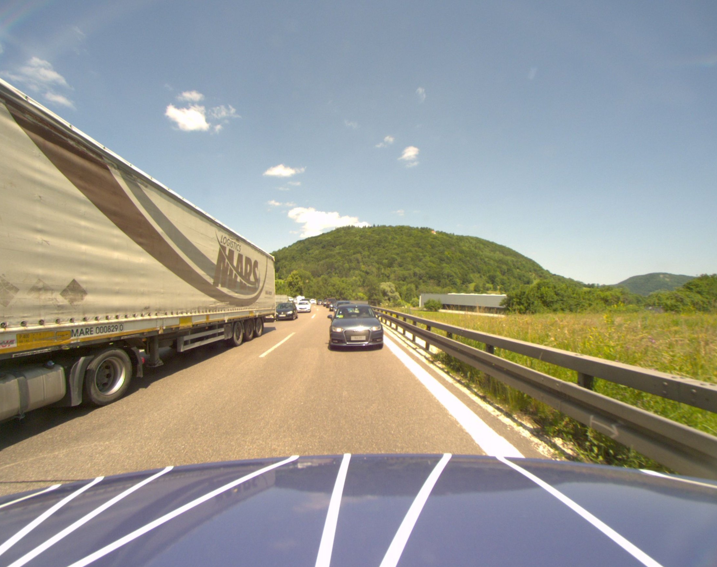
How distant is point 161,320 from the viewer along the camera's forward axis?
582 centimetres

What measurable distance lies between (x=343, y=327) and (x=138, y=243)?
5.85 m

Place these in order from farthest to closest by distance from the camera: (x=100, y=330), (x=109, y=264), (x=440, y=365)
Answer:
(x=440, y=365) > (x=109, y=264) > (x=100, y=330)

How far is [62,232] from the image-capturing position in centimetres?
389

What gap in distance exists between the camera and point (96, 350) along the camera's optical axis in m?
4.22

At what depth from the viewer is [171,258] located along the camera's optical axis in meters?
6.32

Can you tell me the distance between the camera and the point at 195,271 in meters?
7.45

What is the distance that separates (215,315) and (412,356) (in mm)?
5847

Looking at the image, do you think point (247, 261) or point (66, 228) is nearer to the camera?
point (66, 228)

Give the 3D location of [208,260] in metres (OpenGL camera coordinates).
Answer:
(-4.21, 0.62, -8.16)

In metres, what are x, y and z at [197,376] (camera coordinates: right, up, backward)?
(-3.82, -2.19, -6.69)

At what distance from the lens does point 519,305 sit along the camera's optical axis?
195ft

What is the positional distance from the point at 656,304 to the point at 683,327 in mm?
54091

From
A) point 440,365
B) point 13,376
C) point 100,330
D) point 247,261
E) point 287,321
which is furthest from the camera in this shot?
point 287,321

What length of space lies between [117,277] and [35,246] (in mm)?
1306

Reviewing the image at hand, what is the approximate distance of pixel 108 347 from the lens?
4472mm

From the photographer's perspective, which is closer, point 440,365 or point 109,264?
point 109,264

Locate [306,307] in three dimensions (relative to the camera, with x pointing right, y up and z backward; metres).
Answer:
(-6.62, -3.10, -36.43)

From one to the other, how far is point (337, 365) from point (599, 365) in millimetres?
5194

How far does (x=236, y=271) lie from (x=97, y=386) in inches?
242

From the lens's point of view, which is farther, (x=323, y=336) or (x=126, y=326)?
(x=323, y=336)

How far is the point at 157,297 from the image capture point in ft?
19.0

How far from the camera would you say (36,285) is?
3.47 m
